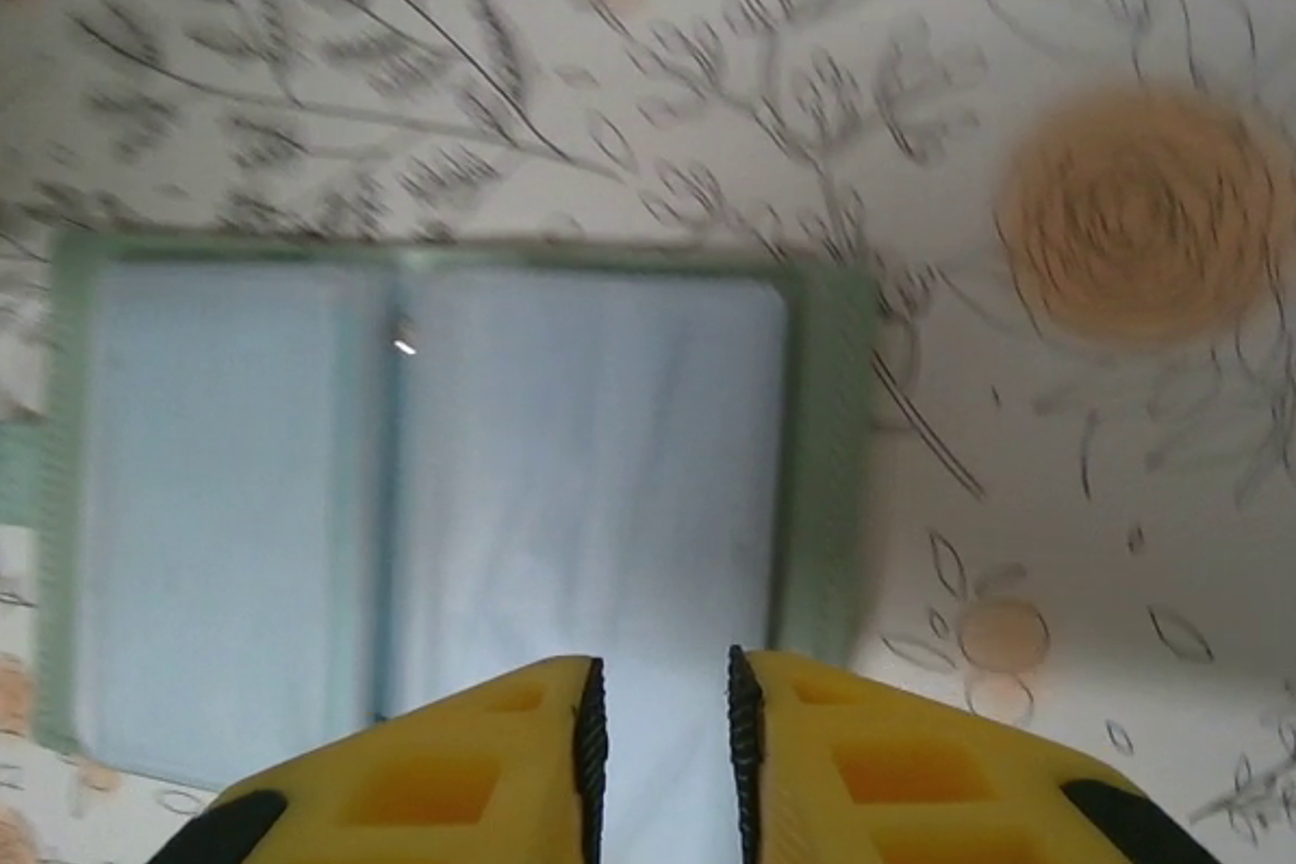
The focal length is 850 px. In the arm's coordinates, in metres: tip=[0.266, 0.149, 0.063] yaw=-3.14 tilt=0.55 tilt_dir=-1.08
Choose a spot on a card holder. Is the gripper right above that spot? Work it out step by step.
Card holder: at (233, 396)
Where the gripper would land: (742, 598)
Error right in the picture ≈ -0.091 m
Error up in the picture ≈ 0.034 m
Picture right, in the arm's axes = (cos(yaw), sin(yaw)) = (cos(-3.14), sin(-3.14)) = (-1.000, -0.002)
Picture up, in the arm's axes = (-sin(yaw), cos(yaw)) = (0.002, -1.000)
Move = error right × picture right + error up × picture up = -0.091 × (-1.000, -0.002) + 0.034 × (0.002, -1.000) = (0.091, -0.034) m
New position = tip + move = (0.266, 0.149) + (0.091, -0.034) = (0.357, 0.115) m
Length of the move = √(0.091² + (-0.034)²) = 0.097 m
Lined up (within 0.02 m)? 0.097 ≥ 0.02, so no
